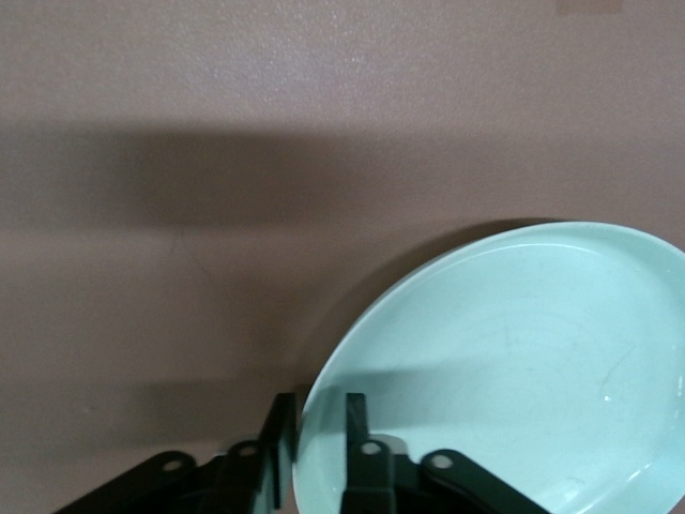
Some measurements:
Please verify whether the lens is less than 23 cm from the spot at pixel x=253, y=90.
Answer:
yes
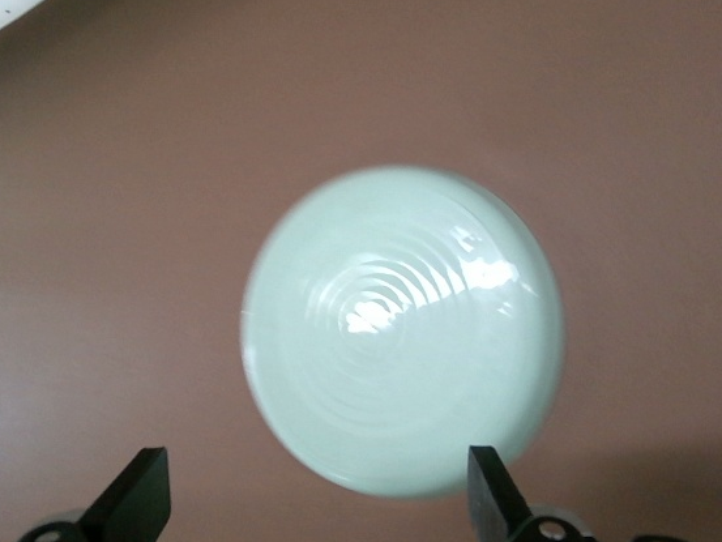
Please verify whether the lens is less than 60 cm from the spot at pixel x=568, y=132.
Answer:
yes
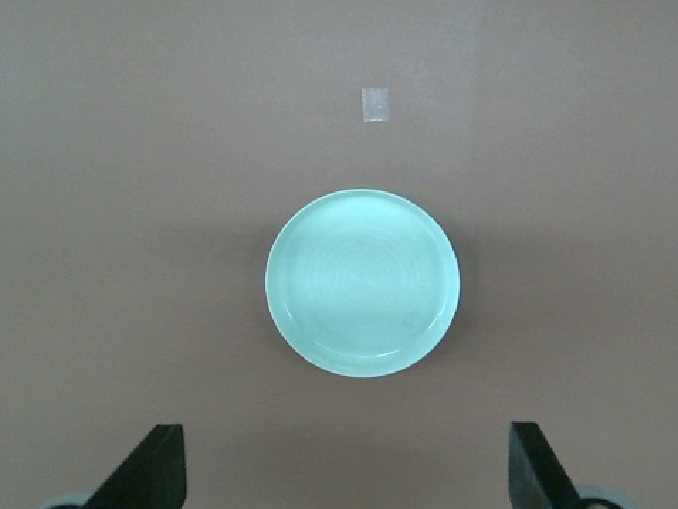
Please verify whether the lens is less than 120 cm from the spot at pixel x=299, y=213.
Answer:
yes
